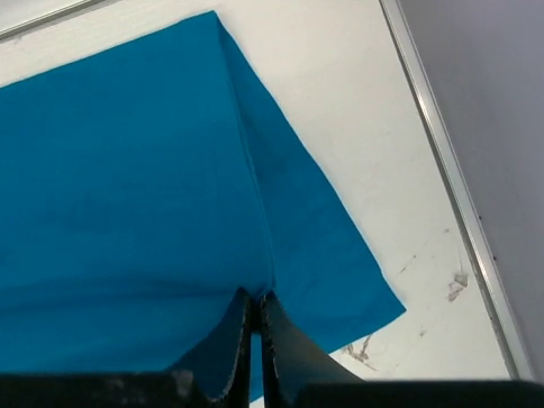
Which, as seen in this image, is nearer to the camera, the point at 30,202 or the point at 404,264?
the point at 30,202

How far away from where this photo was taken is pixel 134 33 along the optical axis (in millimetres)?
266

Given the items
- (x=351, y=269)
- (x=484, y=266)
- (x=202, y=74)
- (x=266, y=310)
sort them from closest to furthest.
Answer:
1. (x=266, y=310)
2. (x=202, y=74)
3. (x=351, y=269)
4. (x=484, y=266)

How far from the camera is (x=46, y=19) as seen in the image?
259mm

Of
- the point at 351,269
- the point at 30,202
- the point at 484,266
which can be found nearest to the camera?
the point at 30,202

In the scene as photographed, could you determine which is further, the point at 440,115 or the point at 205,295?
the point at 440,115

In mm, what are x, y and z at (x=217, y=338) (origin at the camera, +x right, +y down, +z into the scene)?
(-12, 30, 98)

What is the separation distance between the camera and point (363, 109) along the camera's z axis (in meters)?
0.292

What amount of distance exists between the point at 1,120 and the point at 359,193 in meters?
0.218

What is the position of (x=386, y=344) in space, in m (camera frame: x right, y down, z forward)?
(0.077, 0.096, 0.296)

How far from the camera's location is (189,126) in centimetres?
26.0

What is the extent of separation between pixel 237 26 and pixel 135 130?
9.0cm

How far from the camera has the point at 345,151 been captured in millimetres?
290

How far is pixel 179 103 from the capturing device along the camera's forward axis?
0.261 meters

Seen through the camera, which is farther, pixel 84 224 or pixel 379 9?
pixel 379 9

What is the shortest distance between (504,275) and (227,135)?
24.3 centimetres

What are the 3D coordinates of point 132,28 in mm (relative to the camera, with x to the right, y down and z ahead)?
(-83, -103, 265)

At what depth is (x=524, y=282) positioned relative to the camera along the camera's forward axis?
0.333m

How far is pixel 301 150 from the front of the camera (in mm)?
281

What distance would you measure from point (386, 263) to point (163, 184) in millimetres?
153

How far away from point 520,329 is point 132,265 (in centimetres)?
30.2

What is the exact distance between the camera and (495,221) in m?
0.332

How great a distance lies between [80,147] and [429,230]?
22.7 centimetres
